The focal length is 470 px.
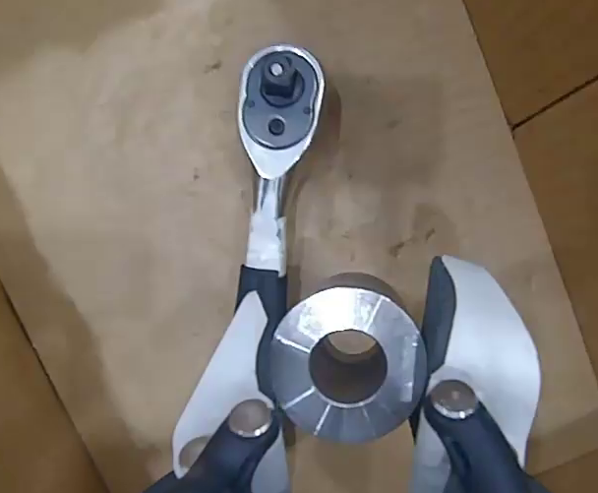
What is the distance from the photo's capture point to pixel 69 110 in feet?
0.67

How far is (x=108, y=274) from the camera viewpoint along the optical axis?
208 mm

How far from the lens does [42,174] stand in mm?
205

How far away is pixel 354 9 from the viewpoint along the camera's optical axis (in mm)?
190

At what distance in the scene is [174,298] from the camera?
20.7 cm

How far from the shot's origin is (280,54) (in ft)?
0.53

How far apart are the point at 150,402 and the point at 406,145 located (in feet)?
0.50

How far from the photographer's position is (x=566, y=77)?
5.27 inches

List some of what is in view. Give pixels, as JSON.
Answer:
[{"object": "metal ring", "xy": [346, 367]}]

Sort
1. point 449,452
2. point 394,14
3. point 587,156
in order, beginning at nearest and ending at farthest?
point 449,452 < point 587,156 < point 394,14

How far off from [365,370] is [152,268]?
0.13 metres

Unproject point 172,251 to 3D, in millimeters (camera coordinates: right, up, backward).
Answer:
(-52, -5, -206)

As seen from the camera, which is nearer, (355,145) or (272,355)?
(272,355)

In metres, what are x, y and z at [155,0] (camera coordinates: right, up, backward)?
(-0.056, 0.094, -0.197)

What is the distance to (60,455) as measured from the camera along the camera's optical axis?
0.19 metres

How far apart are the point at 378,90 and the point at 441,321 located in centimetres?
11.8

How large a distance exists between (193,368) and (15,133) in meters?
0.12
